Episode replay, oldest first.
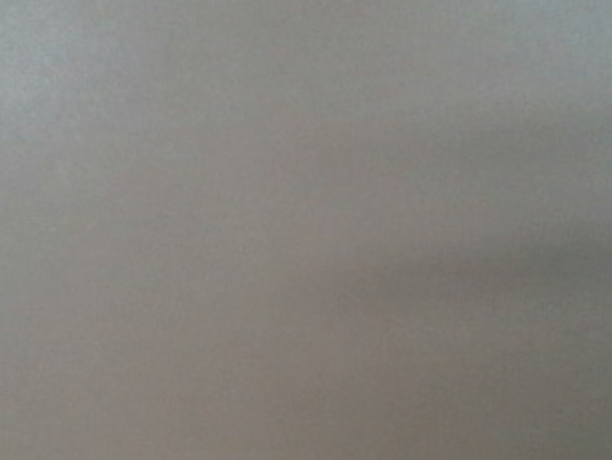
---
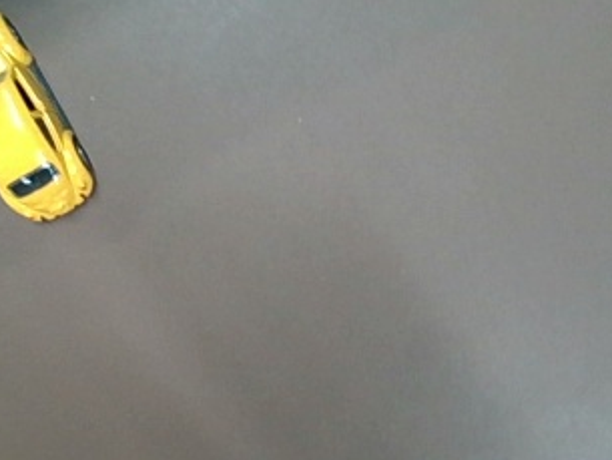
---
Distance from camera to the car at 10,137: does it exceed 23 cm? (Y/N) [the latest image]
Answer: Y
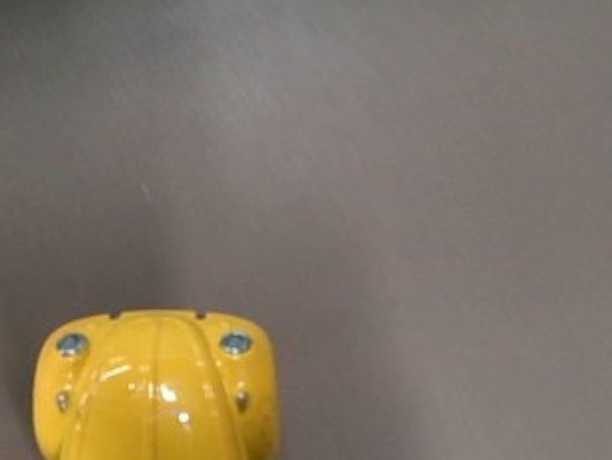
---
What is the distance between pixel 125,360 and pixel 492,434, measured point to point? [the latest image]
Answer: Straight-line distance, pixel 125,360 to pixel 492,434: 13.4 cm.
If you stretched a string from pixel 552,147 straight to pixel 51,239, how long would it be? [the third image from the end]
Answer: The direct distance between pixel 552,147 and pixel 51,239 works out to 37.5 cm.
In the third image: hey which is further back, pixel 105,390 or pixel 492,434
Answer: In terms of distance to the camera, between pixel 105,390 and pixel 492,434 the larger belongs to pixel 492,434.
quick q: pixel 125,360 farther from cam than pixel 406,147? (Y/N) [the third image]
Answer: N
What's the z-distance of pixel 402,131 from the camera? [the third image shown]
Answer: The depth at pixel 402,131 is 22.6 cm.
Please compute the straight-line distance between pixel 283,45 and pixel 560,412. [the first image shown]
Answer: Pixel 283,45 and pixel 560,412 are 35.5 cm apart.
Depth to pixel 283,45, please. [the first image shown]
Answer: The camera is separated from pixel 283,45 by 56.2 cm.
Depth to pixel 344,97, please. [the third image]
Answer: The camera sees pixel 344,97 at a depth of 22.4 cm.
